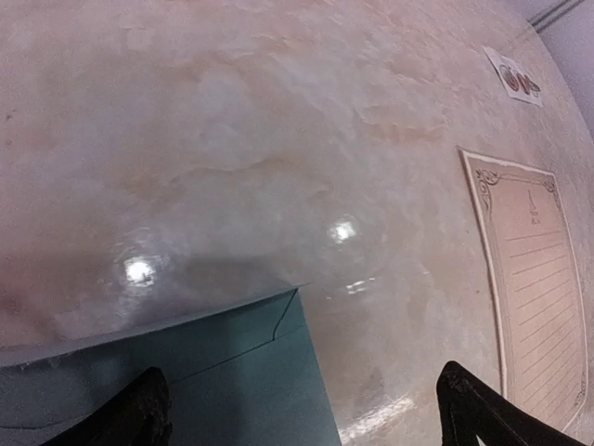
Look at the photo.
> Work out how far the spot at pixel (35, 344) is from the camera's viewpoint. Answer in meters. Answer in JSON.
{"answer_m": 0.081}
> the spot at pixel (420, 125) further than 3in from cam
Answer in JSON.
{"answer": true}
